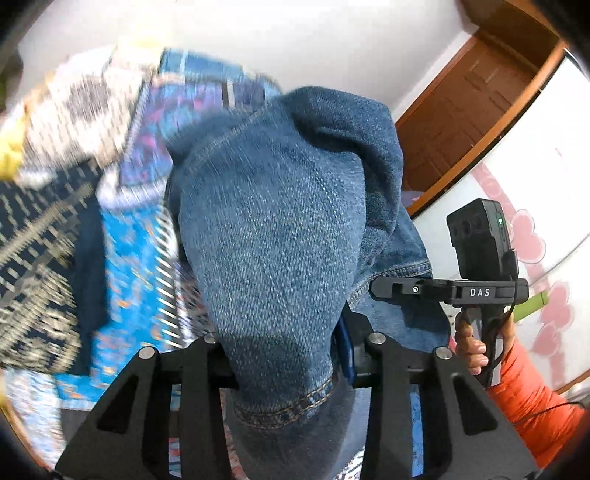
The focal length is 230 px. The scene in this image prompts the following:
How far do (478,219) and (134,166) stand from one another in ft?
1.535

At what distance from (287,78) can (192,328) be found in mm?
1526

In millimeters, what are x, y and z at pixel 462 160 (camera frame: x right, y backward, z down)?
(870, -894, -410)

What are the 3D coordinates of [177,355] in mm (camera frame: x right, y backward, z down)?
(-47, -73, 47)

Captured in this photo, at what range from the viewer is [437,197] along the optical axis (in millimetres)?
1077

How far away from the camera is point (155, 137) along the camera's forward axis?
1.018 ft

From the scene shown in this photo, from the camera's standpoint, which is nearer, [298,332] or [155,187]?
[298,332]

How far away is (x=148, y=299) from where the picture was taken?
0.583ft

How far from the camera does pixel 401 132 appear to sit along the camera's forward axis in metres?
1.775

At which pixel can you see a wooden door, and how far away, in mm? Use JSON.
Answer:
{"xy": [465, 111], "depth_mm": 1234}

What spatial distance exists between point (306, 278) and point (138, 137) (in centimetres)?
41.1

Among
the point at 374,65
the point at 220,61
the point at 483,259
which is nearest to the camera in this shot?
the point at 483,259

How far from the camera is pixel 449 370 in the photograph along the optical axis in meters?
0.057

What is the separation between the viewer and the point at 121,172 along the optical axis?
0.909 ft

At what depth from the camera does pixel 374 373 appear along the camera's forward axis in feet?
0.225

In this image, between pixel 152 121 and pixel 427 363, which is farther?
pixel 152 121

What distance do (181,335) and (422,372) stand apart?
19.4 centimetres

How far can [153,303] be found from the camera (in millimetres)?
178
